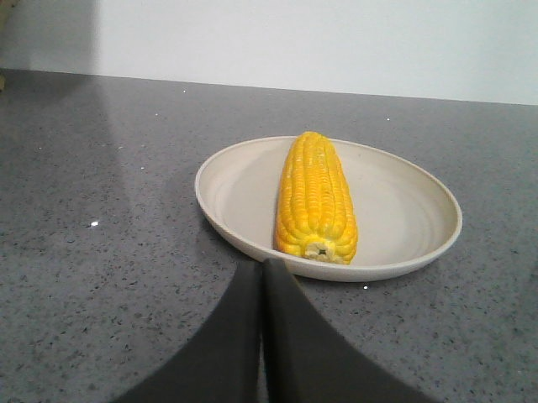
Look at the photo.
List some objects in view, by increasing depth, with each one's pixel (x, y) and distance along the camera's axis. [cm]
1. yellow corn cob: [315, 219], 23.9 cm
2. beige plate: [407, 218], 32.1 cm

